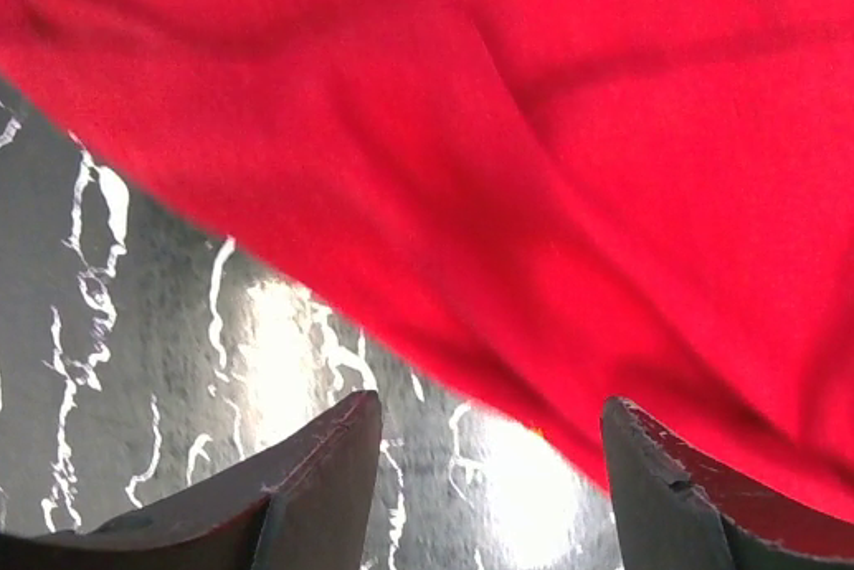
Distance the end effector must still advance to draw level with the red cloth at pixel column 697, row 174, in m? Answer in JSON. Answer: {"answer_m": 0.118}
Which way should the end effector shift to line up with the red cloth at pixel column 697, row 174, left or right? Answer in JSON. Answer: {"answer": "right"}
